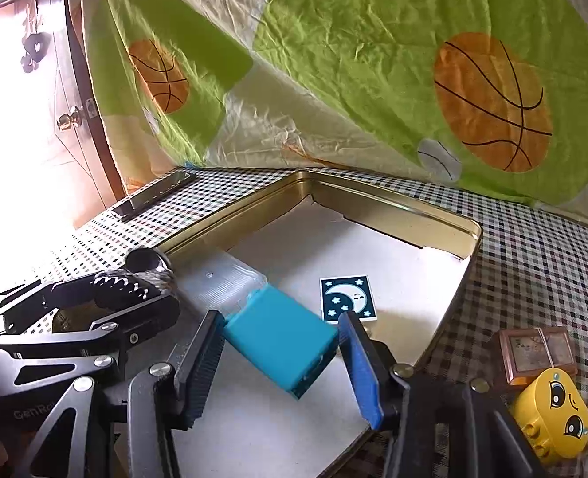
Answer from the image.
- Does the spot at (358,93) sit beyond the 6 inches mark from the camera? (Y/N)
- Y.
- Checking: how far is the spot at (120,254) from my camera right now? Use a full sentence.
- The spot at (120,254) appears at a camera distance of 29 centimeters.
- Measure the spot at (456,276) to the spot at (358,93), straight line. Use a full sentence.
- The distance separating the spot at (456,276) and the spot at (358,93) is roughly 24 centimeters.
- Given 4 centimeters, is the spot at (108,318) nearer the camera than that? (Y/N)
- N.
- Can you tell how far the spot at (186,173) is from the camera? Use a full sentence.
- The camera is separated from the spot at (186,173) by 47 centimeters.
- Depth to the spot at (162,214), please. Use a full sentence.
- Looking through the camera, the spot at (162,214) is about 37 centimeters away.
